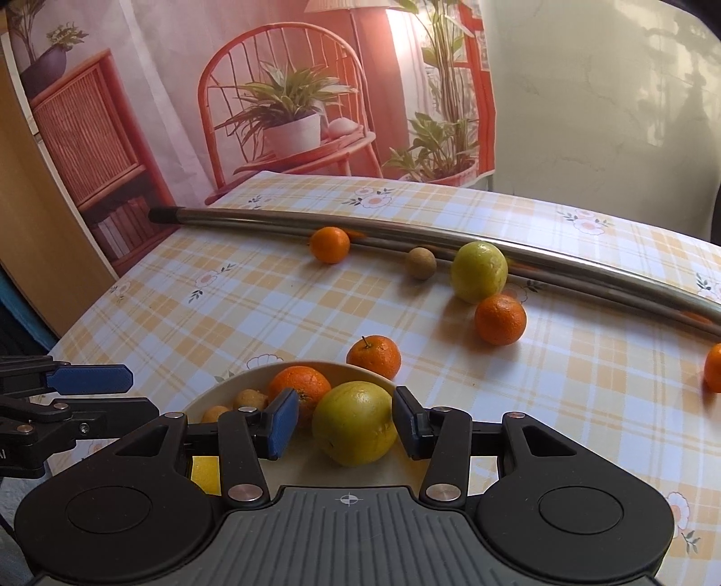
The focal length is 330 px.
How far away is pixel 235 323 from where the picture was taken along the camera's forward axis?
0.989ft

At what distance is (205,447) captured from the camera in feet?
0.27

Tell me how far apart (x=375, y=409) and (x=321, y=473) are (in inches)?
2.35

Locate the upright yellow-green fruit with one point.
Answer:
[355,424]

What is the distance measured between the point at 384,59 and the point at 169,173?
59.3 centimetres

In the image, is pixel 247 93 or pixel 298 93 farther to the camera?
pixel 298 93

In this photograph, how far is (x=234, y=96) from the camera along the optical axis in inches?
22.91

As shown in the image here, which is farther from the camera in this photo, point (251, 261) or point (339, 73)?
point (339, 73)

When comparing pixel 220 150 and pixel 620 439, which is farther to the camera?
pixel 220 150

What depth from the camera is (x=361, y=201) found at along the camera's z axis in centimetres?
42.3

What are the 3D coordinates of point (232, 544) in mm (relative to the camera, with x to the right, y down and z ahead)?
(-18, 37, 43)

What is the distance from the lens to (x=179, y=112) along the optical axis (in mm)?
545

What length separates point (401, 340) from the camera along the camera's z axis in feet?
0.81

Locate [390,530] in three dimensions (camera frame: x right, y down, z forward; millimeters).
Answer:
(8, 36, 48)

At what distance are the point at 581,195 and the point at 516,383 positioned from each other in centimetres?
127.2

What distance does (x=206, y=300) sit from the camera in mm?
340

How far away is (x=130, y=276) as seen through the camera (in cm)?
43.6

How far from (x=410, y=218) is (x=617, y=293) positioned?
0.24 m
